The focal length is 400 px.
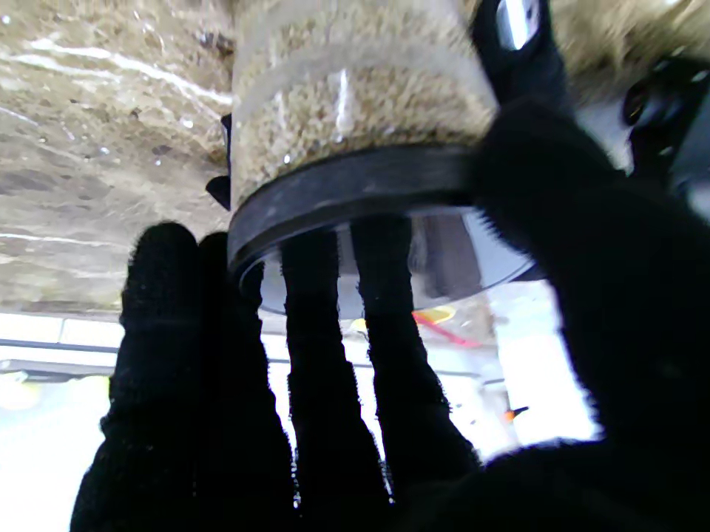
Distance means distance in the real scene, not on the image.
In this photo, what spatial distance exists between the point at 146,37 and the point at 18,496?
0.534 metres

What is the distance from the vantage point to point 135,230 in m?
0.266

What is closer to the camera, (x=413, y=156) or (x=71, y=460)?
(x=413, y=156)

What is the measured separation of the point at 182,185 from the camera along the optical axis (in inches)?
8.69

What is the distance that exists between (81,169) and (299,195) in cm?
18.2

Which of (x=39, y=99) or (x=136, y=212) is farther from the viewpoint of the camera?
(x=136, y=212)

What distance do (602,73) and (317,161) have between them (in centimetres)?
16.2

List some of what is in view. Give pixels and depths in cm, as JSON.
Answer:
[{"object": "black lid", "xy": [350, 188], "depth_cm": 7.2}]

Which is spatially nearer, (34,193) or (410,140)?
(410,140)

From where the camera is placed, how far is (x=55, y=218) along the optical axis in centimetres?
24.3

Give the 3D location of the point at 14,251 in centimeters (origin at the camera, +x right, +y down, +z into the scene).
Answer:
(-24.0, -1.0, 28.0)

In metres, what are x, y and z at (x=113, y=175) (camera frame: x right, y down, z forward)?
(-0.126, -0.047, 0.208)

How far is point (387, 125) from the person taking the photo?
7.7 centimetres

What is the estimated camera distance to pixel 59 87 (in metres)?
0.154

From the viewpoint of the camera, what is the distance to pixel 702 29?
0.156 metres

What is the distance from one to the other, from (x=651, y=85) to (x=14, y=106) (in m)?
0.252

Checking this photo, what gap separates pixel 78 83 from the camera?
153 mm

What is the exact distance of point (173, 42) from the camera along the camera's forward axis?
0.462 ft
